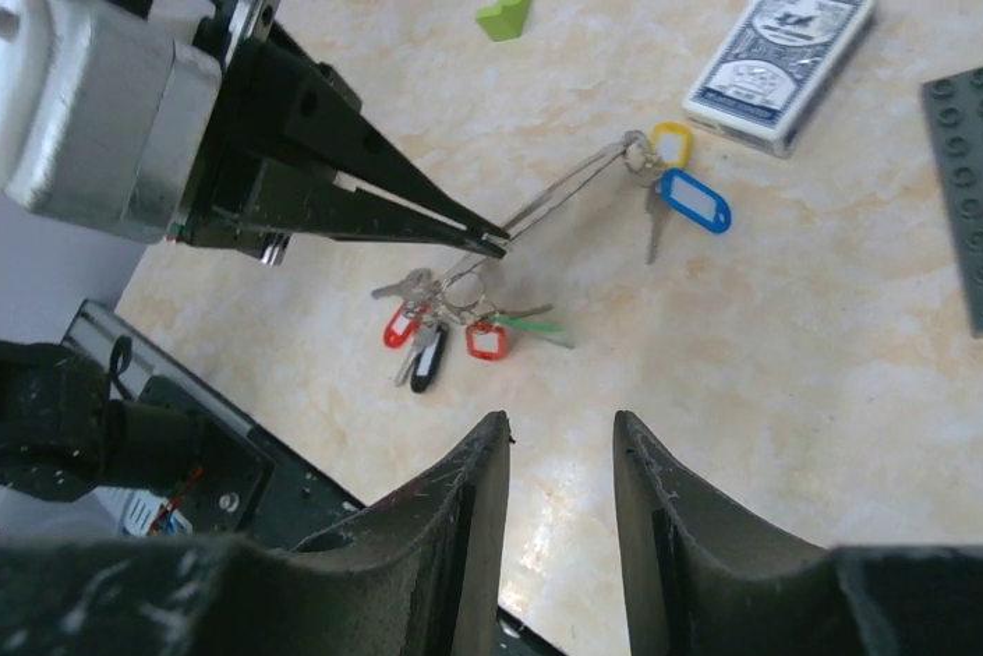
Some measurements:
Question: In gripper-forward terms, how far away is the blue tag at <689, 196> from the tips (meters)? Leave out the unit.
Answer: 0.191

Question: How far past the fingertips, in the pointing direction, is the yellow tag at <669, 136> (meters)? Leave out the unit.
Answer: 0.239

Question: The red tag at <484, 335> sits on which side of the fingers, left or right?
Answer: left

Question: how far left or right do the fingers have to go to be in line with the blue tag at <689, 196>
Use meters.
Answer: 0.065 to the right

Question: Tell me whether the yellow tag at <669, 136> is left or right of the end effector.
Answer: right

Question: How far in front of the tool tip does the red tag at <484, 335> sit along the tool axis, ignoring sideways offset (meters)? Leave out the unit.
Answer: 0.161

